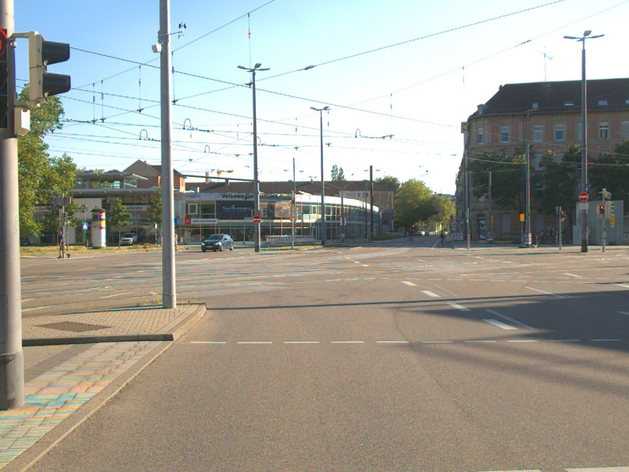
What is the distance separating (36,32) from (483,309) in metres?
11.5

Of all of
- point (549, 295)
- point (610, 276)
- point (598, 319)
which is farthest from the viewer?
point (610, 276)

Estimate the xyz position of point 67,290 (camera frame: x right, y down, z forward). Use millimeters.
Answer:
(-7042, 1484, 19933)

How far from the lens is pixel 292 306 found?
15.4 metres

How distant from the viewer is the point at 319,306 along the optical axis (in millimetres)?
15417

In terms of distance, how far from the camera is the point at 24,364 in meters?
6.17

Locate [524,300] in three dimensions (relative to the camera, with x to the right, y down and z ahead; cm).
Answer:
(514, 150, 1738)

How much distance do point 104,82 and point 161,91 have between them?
12.9 m

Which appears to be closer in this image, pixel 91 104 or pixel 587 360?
pixel 587 360

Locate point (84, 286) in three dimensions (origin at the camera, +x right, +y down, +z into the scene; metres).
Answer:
(-7.07, 1.46, 21.46)

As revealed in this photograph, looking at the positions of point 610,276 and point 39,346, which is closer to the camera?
point 39,346

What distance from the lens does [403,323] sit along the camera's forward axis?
504 inches

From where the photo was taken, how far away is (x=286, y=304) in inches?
614

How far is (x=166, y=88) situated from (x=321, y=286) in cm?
828

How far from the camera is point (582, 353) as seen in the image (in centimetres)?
984

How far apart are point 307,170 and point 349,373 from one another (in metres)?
42.6

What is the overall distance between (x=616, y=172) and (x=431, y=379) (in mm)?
77749

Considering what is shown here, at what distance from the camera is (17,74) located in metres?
6.18

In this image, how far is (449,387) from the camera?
24.2 ft

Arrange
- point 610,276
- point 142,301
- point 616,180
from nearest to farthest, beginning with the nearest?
1. point 142,301
2. point 610,276
3. point 616,180

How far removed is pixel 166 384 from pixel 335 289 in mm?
12388

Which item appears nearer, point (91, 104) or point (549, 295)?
point (549, 295)

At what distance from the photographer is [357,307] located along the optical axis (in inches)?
608
